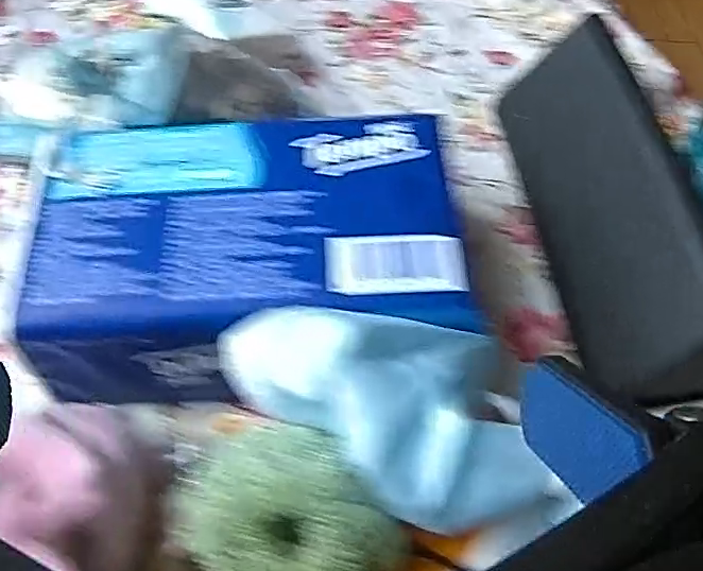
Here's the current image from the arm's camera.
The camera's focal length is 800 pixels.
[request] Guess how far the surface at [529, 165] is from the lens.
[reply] 32.7 cm
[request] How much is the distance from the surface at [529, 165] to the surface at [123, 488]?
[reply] 21.1 cm
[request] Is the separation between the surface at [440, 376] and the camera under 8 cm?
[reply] no
